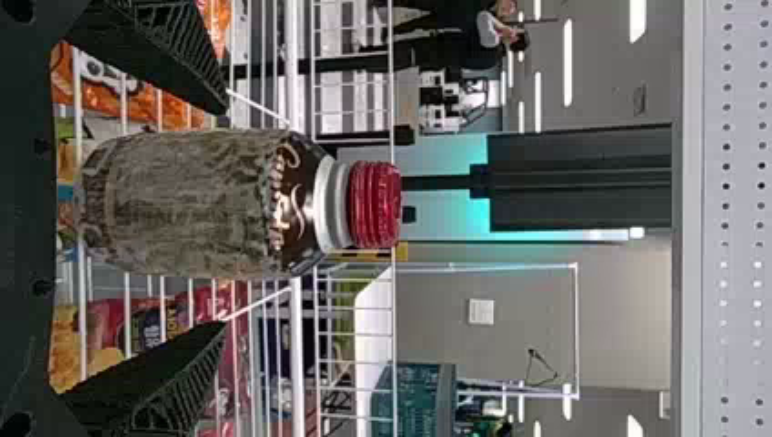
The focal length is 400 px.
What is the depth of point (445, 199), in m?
2.062
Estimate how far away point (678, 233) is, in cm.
32.5
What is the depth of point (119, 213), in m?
0.150
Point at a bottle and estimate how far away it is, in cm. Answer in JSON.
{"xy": [232, 204], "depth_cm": 14.4}
